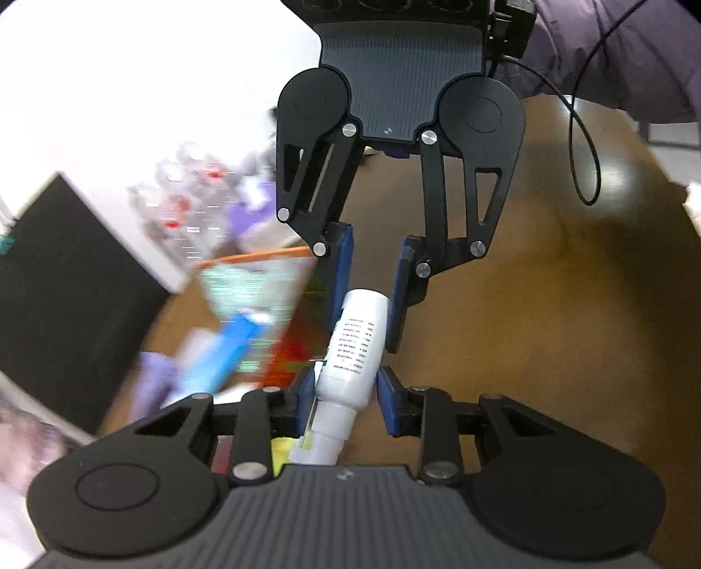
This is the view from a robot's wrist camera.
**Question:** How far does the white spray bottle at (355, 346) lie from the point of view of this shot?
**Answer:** The white spray bottle at (355, 346) sits about 150 millimetres away.

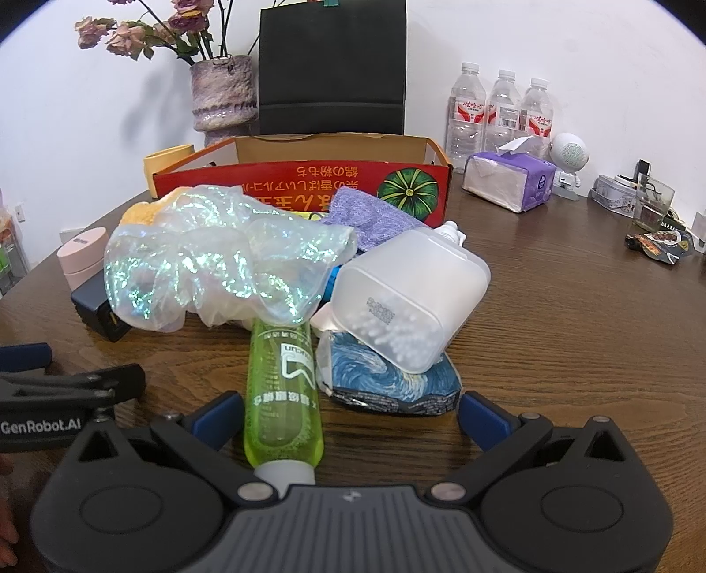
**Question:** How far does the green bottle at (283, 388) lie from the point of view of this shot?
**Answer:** The green bottle at (283, 388) sits about 116 millimetres away.

